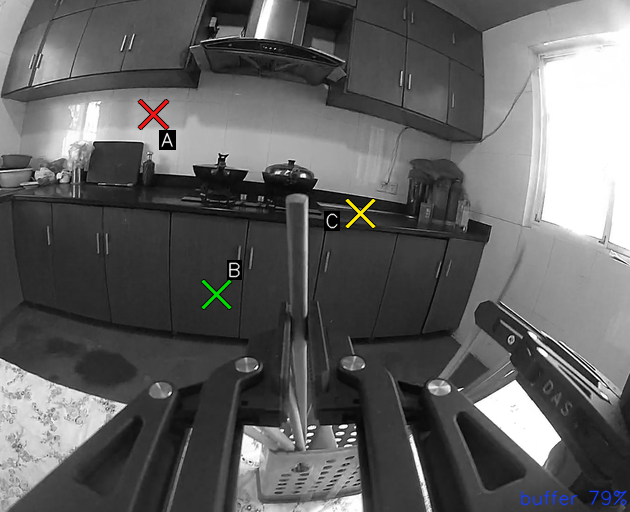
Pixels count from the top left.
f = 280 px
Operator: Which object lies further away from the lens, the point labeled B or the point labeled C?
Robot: the point labeled C
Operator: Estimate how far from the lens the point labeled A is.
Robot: about 1.46 metres
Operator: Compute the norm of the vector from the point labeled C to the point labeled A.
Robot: about 1.54 metres
